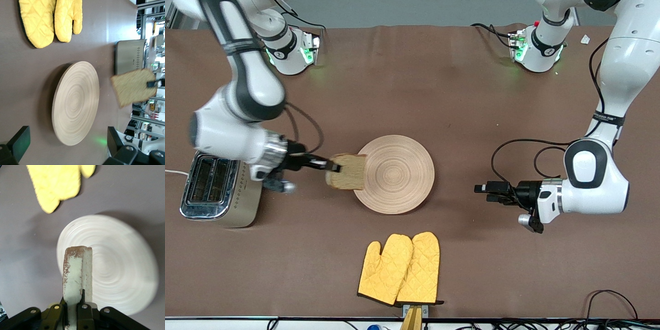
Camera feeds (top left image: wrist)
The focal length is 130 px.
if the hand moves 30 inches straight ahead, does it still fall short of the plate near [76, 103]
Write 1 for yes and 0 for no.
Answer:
0
